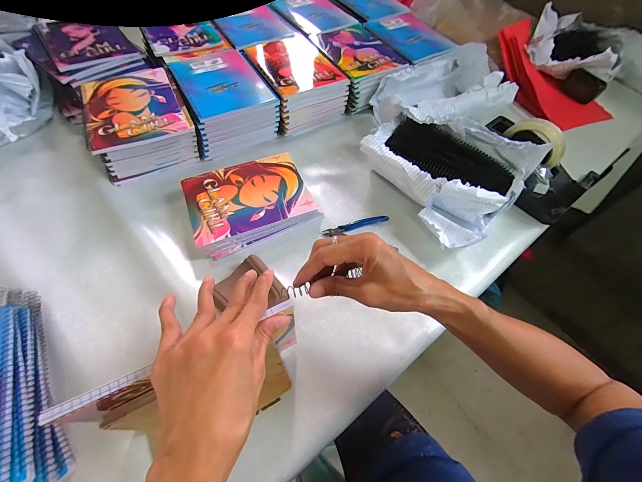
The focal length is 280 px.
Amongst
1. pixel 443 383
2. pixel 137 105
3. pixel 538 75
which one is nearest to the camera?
pixel 137 105

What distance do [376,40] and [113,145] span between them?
2.015 ft

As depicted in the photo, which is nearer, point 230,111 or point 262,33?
point 230,111

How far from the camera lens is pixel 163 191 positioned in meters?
0.517

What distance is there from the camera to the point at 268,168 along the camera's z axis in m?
0.515

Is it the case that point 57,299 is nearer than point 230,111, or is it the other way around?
point 57,299

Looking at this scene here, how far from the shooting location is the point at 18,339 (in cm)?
32.7

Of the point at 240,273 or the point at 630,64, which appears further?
the point at 630,64

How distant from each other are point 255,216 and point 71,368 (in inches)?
12.00

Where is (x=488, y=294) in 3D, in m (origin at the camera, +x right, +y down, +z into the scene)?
(0.786, 0.251, 1.328)

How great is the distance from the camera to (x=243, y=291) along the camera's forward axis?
262 mm

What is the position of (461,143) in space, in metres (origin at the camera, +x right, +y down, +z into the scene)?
(0.255, -0.176, 0.511)

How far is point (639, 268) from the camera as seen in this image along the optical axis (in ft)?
3.560

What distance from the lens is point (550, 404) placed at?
299 millimetres

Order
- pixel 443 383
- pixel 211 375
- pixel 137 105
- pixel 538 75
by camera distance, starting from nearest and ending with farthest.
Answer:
pixel 211 375, pixel 137 105, pixel 538 75, pixel 443 383

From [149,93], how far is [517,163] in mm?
673

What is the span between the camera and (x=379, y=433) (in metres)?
0.480

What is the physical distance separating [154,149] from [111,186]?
109 millimetres

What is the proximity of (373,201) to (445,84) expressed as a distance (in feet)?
1.514

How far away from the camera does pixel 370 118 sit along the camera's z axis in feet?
2.165

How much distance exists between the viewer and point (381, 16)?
753mm

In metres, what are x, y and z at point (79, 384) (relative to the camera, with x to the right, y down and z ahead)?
(-0.295, 0.175, 0.346)

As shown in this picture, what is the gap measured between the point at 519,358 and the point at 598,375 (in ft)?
0.301
